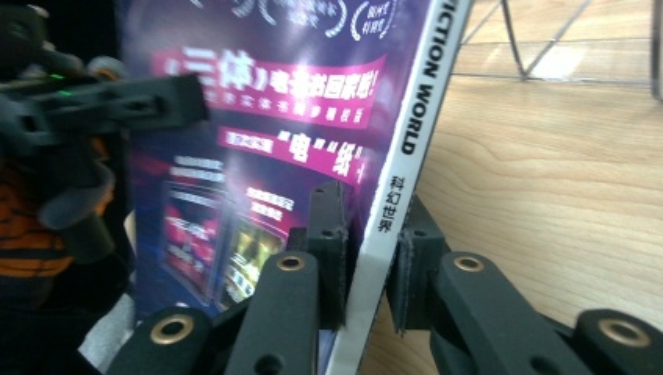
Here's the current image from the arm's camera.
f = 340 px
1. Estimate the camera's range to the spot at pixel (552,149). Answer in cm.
19.5 centimetres
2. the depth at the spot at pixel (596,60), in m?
0.216 metres
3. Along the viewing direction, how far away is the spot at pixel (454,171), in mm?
226 millimetres
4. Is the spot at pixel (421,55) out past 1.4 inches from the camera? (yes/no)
yes
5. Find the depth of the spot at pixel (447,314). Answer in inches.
2.7 inches
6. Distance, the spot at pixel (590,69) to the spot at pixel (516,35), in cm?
8.0 centimetres
